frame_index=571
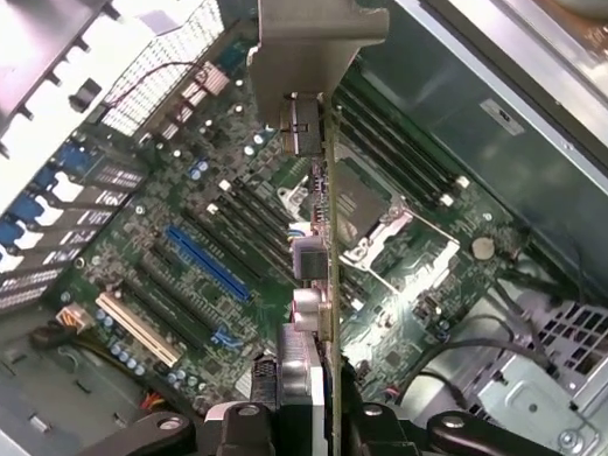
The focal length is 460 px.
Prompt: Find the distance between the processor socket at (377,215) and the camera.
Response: 15.6 in

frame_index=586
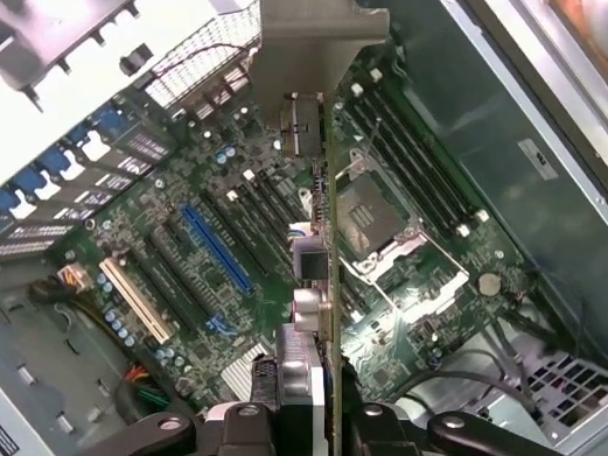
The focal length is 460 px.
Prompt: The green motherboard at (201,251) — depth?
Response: 15.5 in

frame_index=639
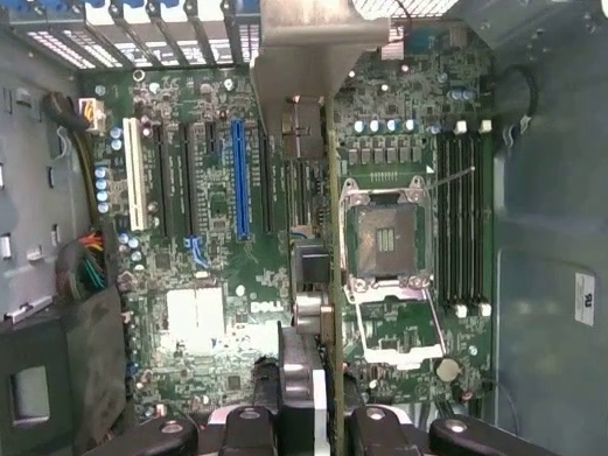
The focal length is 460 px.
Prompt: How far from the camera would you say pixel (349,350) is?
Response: 15.2 in

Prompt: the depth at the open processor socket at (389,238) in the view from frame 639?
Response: 15.0 in

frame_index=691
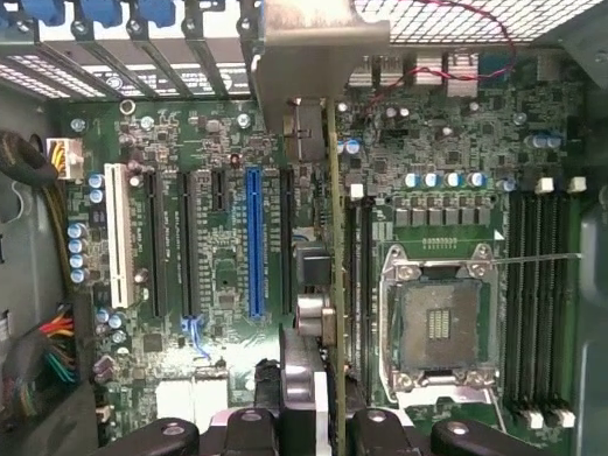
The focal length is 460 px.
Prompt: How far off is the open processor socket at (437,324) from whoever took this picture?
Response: 11.7 in

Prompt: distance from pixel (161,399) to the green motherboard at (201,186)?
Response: 5.4 in

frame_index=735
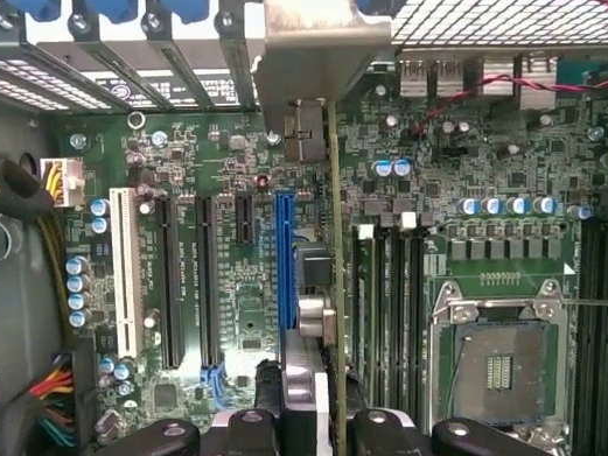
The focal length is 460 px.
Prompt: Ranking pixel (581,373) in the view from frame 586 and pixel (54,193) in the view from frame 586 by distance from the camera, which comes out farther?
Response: pixel (581,373) in the view from frame 586

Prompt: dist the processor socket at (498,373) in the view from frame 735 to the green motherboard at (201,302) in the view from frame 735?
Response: 6.6 in

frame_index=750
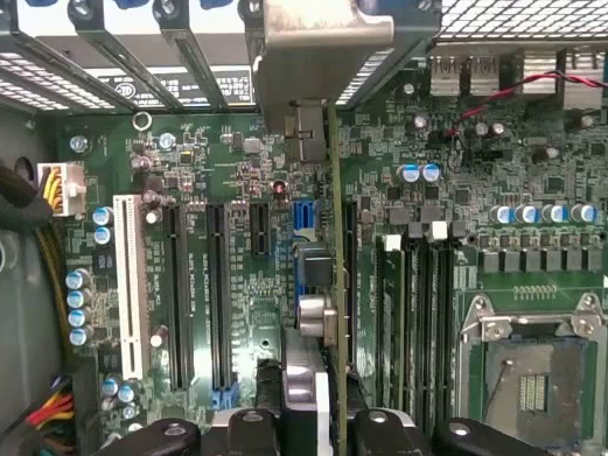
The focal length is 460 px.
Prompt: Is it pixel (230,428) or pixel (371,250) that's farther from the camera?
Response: pixel (371,250)

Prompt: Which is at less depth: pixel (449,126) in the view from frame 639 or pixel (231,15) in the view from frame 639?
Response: pixel (231,15) in the view from frame 639

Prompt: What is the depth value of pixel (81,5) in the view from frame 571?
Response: 15.8 in

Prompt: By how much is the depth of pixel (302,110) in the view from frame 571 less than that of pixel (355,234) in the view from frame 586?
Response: 11.0 in

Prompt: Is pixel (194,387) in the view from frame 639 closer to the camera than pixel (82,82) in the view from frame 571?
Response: no

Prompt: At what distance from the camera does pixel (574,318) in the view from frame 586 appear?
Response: 15.8 in

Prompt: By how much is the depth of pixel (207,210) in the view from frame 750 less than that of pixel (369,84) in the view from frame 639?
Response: 6.2 in

